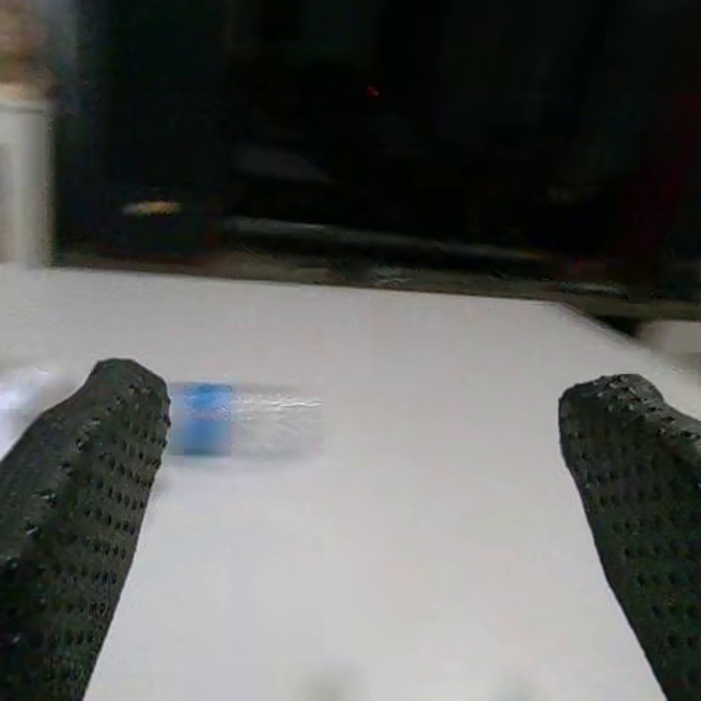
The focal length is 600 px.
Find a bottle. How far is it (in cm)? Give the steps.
Position in the image: (218, 419)
Endpoints: (244, 456), (246, 386)
Apparent size = √((246 - 244)² + (456 - 386)²) = 70 px
Actual size ≈ 4.8 cm
Depth = focal length · actual size / apparent size = 600 · 4.8 / 70 = 41.1 cm
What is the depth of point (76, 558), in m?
0.07
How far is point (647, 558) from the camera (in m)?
0.08
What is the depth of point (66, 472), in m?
0.07
